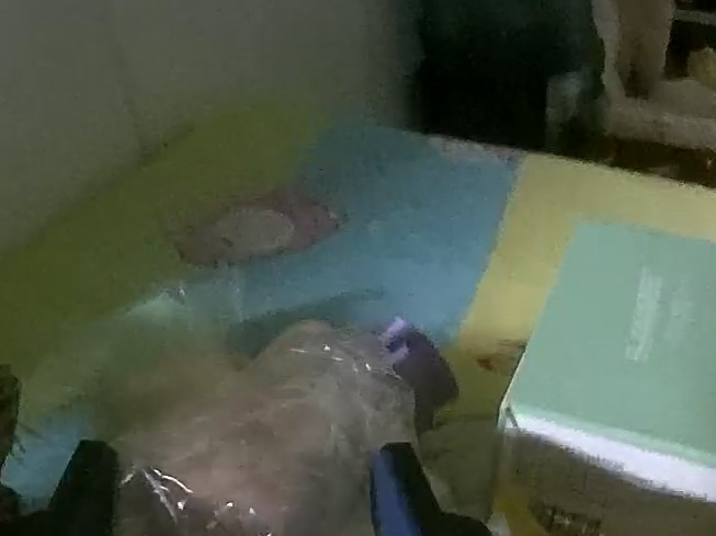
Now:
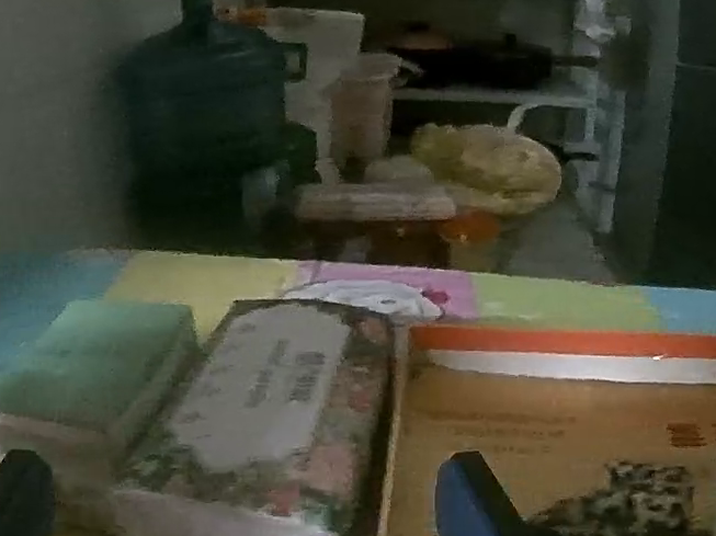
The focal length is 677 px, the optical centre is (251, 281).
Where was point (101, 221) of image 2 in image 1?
[386, 103]
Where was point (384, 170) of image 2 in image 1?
[674, 92]
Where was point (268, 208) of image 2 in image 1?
[569, 116]
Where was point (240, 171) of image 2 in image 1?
[546, 72]
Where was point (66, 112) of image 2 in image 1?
out of view
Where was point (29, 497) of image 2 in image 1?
on the gripper
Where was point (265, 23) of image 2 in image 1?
out of view
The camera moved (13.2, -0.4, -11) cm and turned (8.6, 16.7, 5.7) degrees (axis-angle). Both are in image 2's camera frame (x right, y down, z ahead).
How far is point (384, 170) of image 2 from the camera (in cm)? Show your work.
Match in image 1: (674, 92)
Lens distortion: too large to triangulate
Depth ≈ 131.9 cm
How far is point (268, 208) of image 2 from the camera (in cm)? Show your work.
Match in image 1: (569, 116)
Lens distortion: too large to triangulate
Depth ≈ 105.8 cm
